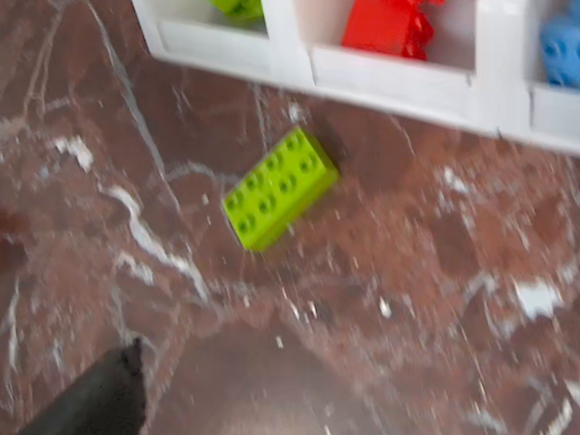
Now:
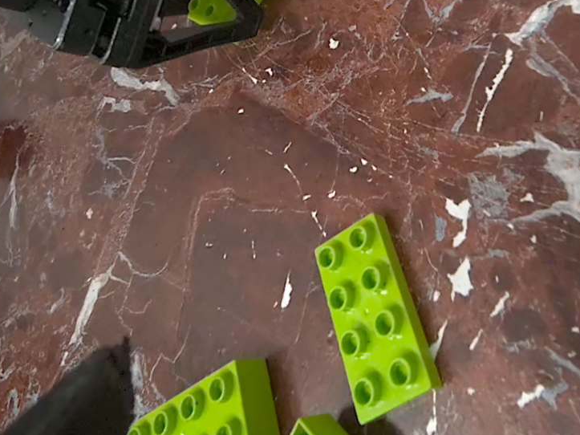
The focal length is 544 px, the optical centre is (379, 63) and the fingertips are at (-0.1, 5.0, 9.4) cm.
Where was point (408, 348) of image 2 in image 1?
out of view
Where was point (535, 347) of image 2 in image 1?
out of view
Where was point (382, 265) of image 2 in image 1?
out of view
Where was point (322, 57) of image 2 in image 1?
[372, 319]
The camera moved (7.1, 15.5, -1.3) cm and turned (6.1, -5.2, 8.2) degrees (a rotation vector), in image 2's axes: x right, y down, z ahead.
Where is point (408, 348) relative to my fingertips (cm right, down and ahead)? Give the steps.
In image 1: out of view, so can't triangulate
Depth ~ 19.5 cm
Right of the camera ~ 1.1 cm
Down from the camera ~ 9.6 cm
Offset = (right, down, depth) - fingertips = (1.1, 9.6, 19.5) - (-0.1, 5.0, 9.4) = (1.2, 4.6, 10.1) cm
Is that point where the fingertips would close? no
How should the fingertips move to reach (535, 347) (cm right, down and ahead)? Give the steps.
In image 1: out of view, so can't triangulate
Depth ~ 18.4 cm
Right of the camera ~ 5.3 cm
Down from the camera ~ 9.0 cm
Offset = (right, down, depth) - fingertips = (5.3, 9.0, 18.4) - (-0.1, 5.0, 9.4) = (5.4, 4.0, 9.0) cm
Is that point where the fingertips would close? no
